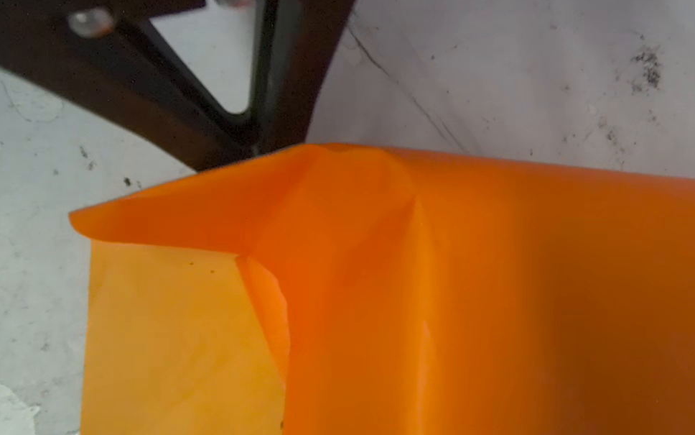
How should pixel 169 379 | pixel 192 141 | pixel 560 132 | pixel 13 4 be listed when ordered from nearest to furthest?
pixel 13 4, pixel 192 141, pixel 169 379, pixel 560 132

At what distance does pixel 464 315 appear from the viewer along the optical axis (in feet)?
0.274

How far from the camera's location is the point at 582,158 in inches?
7.02

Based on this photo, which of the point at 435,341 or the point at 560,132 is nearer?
the point at 435,341

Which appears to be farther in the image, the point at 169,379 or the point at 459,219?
the point at 169,379

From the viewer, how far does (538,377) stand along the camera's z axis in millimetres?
82

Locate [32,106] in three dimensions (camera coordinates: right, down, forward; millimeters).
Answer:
(-88, -30, 169)

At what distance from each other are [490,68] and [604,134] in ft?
0.174

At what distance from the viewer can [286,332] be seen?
6.22 inches

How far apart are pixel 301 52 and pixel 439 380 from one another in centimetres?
6.3

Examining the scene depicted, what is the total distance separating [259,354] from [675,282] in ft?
0.396

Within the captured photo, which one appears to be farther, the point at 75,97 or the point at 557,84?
the point at 557,84

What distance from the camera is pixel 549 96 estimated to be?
18.2cm

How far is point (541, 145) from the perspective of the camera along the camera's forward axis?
7.01 inches

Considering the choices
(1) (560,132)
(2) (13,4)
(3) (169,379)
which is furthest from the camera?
(1) (560,132)

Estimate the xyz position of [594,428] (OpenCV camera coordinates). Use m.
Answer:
(0.046, 0.037, 0.081)

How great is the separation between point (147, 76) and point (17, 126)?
83mm

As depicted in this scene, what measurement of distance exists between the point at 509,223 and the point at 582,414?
36 mm

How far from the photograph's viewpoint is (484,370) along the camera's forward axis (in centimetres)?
8.1

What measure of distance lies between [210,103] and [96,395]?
0.085 meters

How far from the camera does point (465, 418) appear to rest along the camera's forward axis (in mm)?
79

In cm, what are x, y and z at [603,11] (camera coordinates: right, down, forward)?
(10.9, -8.3, 19.1)

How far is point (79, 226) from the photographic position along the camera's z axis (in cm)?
16.1
